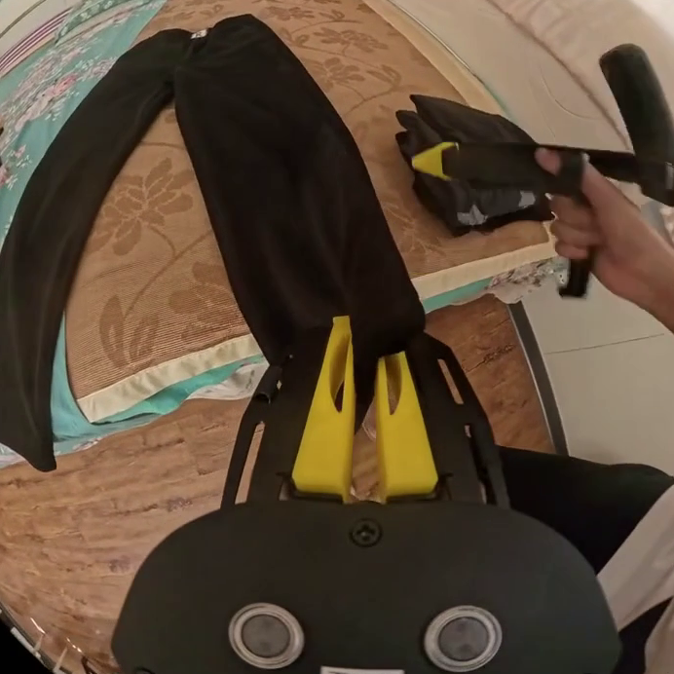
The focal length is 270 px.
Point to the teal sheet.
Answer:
[27, 119]

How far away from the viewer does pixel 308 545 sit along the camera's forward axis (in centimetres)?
4.7

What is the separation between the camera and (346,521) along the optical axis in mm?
51

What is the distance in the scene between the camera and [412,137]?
533 millimetres

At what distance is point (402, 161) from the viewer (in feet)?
1.964

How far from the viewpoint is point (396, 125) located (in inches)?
24.36

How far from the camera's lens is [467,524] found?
0.046 metres

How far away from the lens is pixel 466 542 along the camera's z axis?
0.043 metres

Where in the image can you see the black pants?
[222,168]

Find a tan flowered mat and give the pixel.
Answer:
(339, 51)

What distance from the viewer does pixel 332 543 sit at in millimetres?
47
